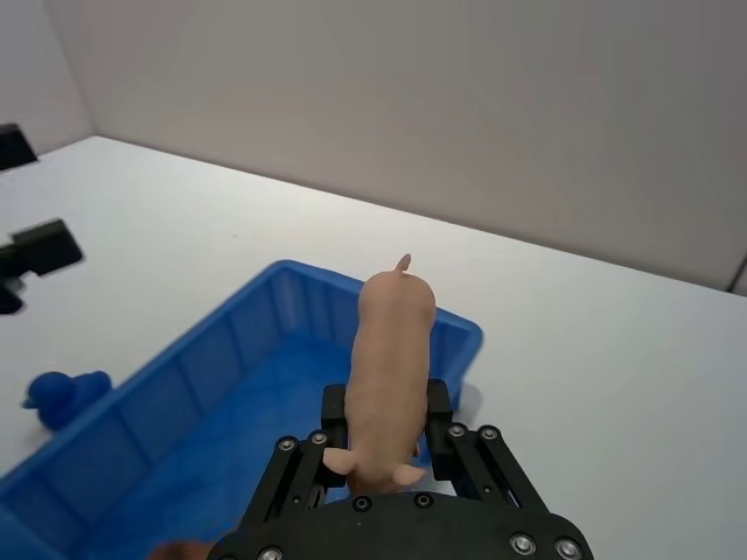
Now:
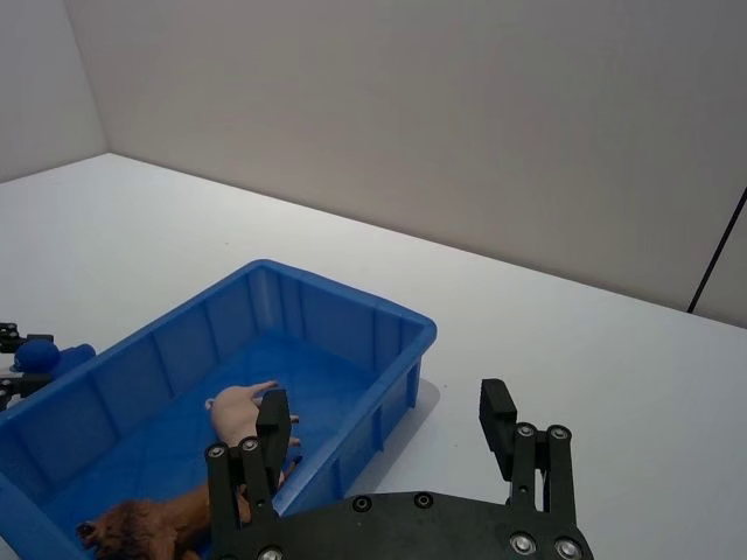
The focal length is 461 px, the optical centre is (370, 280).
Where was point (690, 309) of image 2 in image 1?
[730, 288]
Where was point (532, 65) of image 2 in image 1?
[564, 32]
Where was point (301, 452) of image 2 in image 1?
hidden
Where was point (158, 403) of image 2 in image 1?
[187, 423]
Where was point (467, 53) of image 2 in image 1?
[490, 19]
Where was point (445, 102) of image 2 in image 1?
[464, 74]
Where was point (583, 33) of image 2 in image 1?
out of view
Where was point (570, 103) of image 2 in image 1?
[605, 73]
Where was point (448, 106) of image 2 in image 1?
[468, 79]
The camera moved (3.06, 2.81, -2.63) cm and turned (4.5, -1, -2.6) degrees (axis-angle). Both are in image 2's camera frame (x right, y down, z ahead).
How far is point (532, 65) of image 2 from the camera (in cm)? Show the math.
In image 1: (564, 32)
Lens distortion: small
Without the rotation = (564, 32) rotated by (-4.5, 1, 2.6) degrees = (576, 84)
Shift in x = 576 - 532 = 44 px
Pixels from centre = 576 - 370 = 206 px
Depth = (focal length × move right - pixels from centre × move ahead) / shift = (461 × 3.06 - 206 × (-2.63)) / 44 = (1410.66 - (-541.78)) / 44 = 1952.44 / 44 = 44.4 cm
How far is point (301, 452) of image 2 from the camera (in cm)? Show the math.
In image 1: hidden, so can't triangulate
Estimated depth ≈ 32.1 cm
